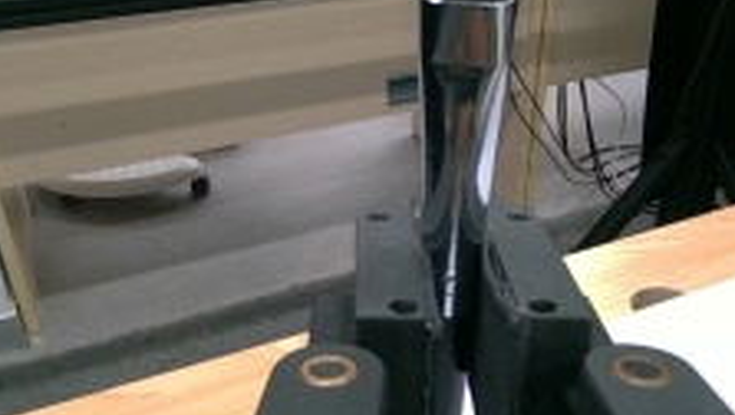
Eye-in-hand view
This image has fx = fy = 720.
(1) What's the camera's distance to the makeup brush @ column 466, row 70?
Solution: 0.08 m
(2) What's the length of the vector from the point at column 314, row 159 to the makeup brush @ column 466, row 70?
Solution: 2.05 m
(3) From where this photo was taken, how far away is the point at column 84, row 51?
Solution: 1.25 m
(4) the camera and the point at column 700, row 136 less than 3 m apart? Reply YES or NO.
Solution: YES
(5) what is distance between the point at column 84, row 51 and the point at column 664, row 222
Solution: 1.25 m
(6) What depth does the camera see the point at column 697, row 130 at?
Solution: 1.47 m
